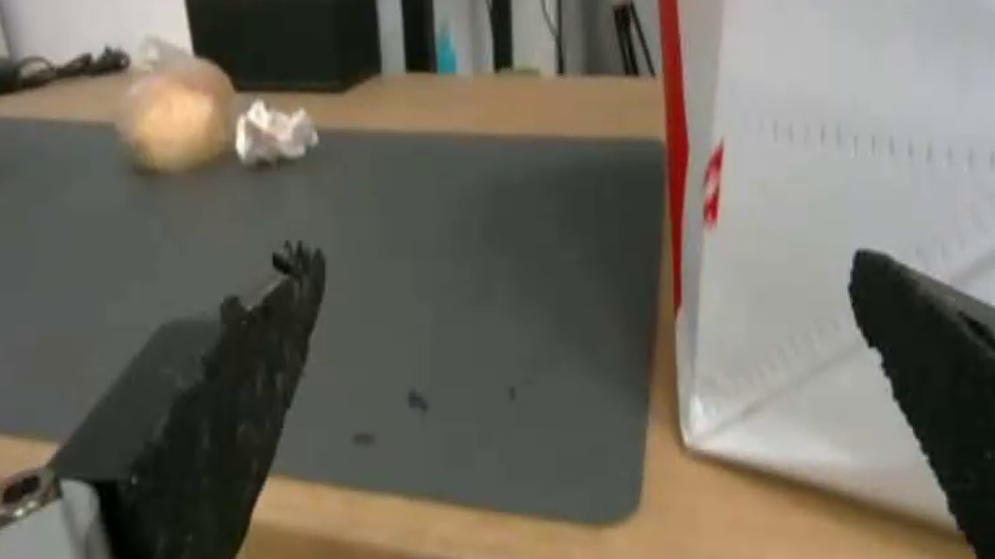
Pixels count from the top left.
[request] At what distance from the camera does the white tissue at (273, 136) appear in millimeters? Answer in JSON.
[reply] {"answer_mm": 523}
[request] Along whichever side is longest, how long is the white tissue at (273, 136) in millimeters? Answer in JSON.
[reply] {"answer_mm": 61}
